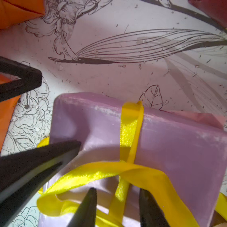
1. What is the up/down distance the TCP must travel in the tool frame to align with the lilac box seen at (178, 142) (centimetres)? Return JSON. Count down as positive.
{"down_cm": -3.2}
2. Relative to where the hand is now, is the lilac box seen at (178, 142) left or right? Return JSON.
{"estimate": "right"}
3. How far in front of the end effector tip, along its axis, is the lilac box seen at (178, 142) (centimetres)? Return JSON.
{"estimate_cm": 1.5}
